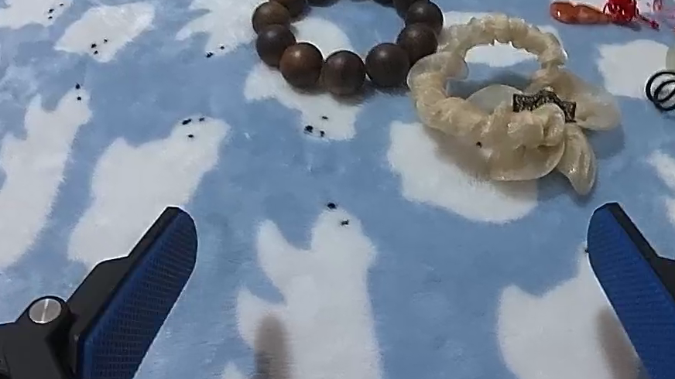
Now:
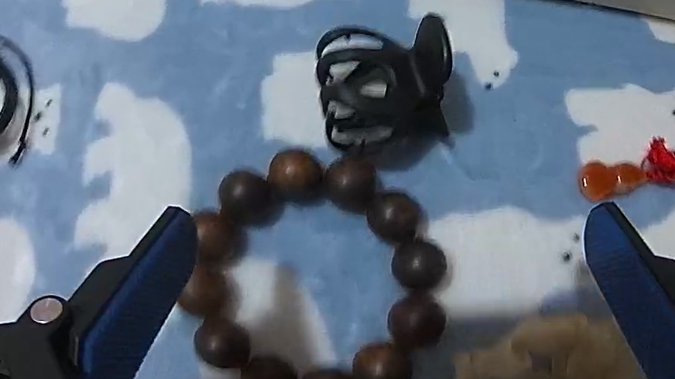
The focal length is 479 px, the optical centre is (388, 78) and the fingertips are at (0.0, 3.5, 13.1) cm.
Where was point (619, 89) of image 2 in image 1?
out of view
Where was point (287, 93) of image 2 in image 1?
out of view
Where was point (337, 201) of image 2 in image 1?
out of view
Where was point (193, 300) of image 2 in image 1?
[265, 16]
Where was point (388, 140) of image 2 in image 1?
out of view
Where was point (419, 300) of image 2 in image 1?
[420, 28]
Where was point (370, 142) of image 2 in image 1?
out of view
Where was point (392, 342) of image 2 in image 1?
[396, 45]
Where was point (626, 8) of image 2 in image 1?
out of view
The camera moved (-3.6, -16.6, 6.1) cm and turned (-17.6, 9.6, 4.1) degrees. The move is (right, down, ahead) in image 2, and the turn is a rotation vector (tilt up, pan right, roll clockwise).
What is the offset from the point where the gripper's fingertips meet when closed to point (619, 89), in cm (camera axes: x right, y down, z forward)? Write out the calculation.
In image 1: out of view, so can't triangulate
Estimated depth ≈ 21.4 cm
Right of the camera ≈ 11.2 cm
Down from the camera ≈ 0.5 cm
Offset = (right, down, depth) − fingertips = (11.2, 0.5, 21.4) − (0.0, 3.5, 13.1) = (11.2, -3.0, 8.3) cm
Is that point where the fingertips would close? no
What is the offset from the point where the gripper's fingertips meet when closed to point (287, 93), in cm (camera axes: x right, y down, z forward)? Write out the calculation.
In image 1: out of view, so can't triangulate
Estimated depth ≈ 19.4 cm
Right of the camera = (x − centre x) × depth / focal length = (287 − 388) × 19.4 / 479 = -4.1 cm
Down from the camera = (y − centre y) × depth / focal length = (93 − 78) × 19.4 / 479 = 0.6 cm
Offset = (right, down, depth) − fingertips = (-4.1, 0.6, 19.4) − (0.0, 3.5, 13.1) = (-4.1, -2.9, 6.3) cm
Is that point where the fingertips would close? no
